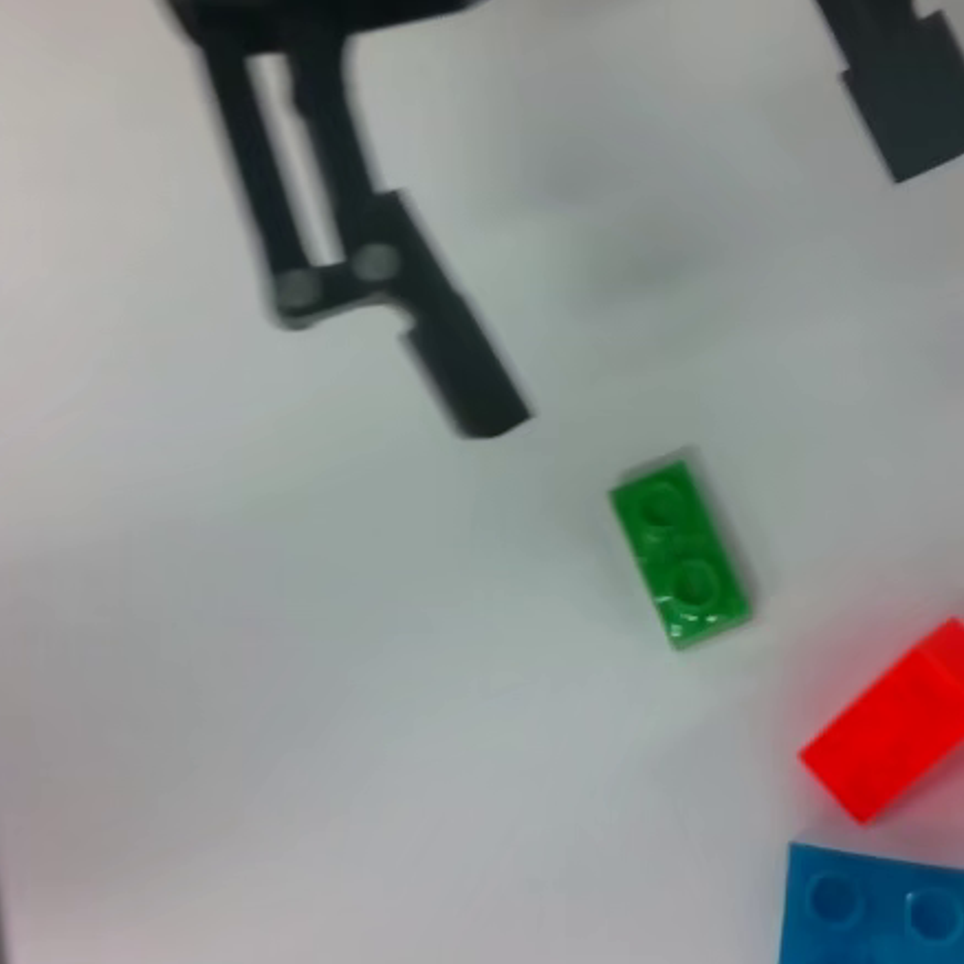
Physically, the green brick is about 3 cm in length.
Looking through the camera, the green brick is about 24 cm away.
